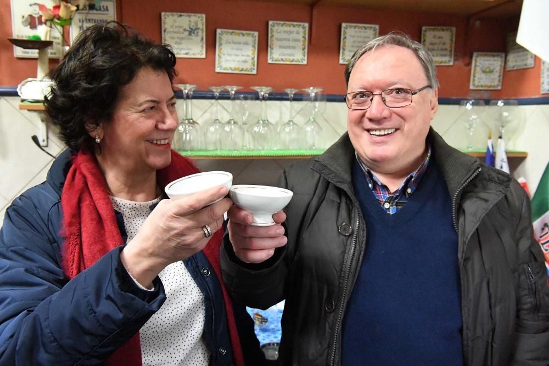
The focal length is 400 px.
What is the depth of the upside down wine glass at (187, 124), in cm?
179.1
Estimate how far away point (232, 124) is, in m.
1.88
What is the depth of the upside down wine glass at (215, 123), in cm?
186.8
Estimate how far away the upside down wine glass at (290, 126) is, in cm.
196.1
